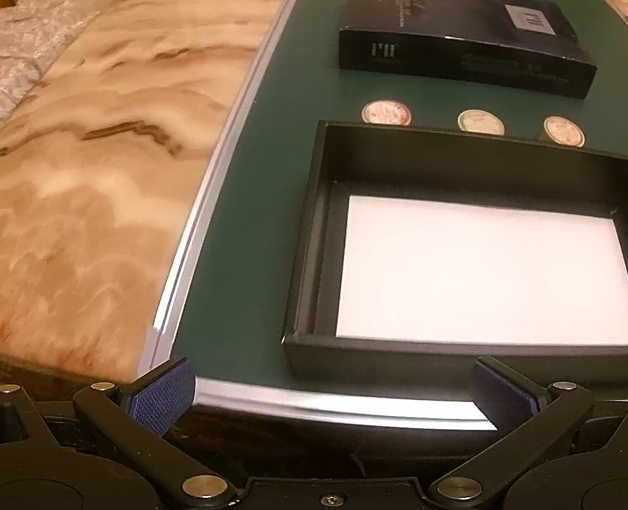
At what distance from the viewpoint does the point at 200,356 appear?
0.264 m

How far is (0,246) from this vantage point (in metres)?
0.342

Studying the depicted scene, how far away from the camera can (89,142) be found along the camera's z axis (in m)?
0.409

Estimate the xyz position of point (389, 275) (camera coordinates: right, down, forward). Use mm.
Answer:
(50, 14, 286)

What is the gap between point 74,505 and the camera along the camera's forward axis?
0.050 metres

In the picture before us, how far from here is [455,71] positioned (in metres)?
0.399

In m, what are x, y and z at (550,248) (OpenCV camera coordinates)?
(0.176, -0.005, 0.289)

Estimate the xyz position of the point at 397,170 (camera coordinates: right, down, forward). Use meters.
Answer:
(0.061, -0.063, 0.313)

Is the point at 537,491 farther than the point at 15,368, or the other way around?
the point at 15,368

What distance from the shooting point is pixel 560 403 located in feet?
0.272

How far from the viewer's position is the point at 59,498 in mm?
51

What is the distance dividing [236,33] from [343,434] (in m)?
0.493

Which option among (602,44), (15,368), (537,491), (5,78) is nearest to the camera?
(537,491)

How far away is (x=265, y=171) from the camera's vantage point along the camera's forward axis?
13.67 inches

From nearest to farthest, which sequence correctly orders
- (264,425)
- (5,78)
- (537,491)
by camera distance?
(537,491), (264,425), (5,78)

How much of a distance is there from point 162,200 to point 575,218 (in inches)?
13.53

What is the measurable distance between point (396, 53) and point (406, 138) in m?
0.162

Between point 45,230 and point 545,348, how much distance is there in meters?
0.404

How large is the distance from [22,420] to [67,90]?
54.6 centimetres

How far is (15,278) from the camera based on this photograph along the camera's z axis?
32.1 centimetres

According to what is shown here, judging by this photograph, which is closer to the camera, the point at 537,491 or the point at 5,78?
the point at 537,491

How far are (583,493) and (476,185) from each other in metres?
0.288

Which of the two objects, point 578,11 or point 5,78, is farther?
point 5,78
